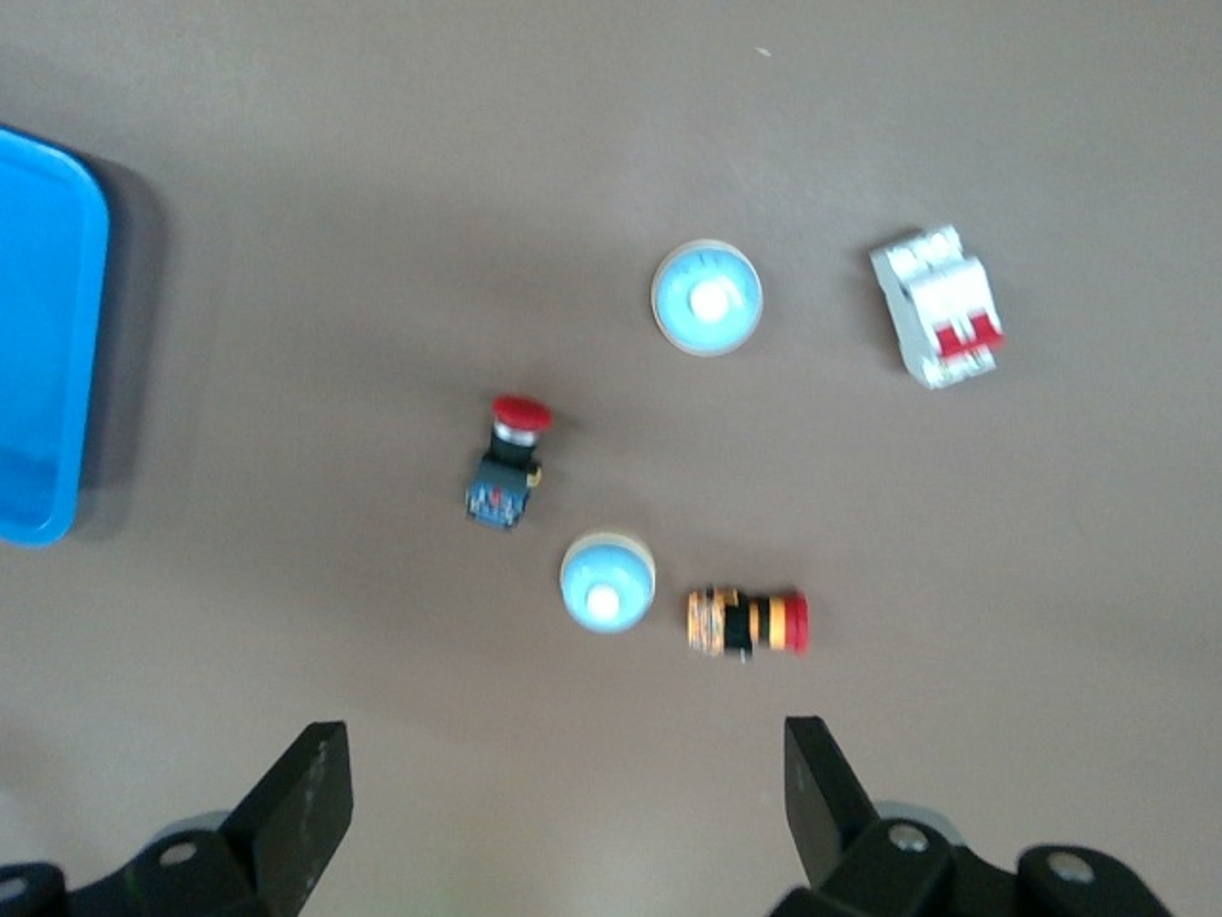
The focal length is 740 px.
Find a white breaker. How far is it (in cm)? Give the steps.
Pixel: (936, 308)
Endpoints: (918, 236), (965, 379)
Size in pixels = sqrt((965 - 918)^2 + (379 - 236)^2) = 151 px
Real size ≈ 8.1 cm
Depth = focal length * real size / size in pixels = 740 * 8.1 / 151 = 39.7 cm
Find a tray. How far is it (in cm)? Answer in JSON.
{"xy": [42, 344], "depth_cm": 48.4}
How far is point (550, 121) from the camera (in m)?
0.42
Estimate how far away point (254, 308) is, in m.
0.47
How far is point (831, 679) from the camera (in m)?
0.51
